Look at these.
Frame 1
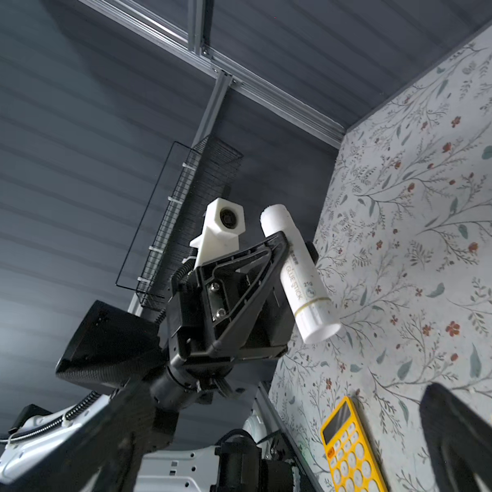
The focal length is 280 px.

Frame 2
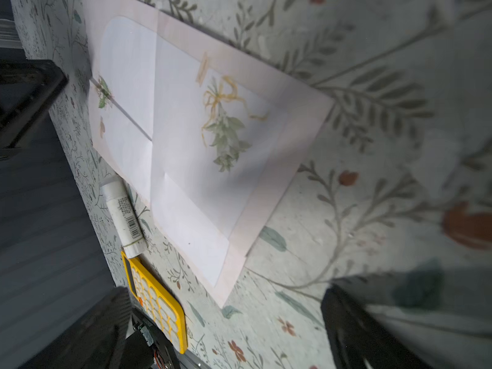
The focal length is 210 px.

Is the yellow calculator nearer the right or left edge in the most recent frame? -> Left.
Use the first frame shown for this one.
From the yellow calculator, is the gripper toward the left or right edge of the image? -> Left.
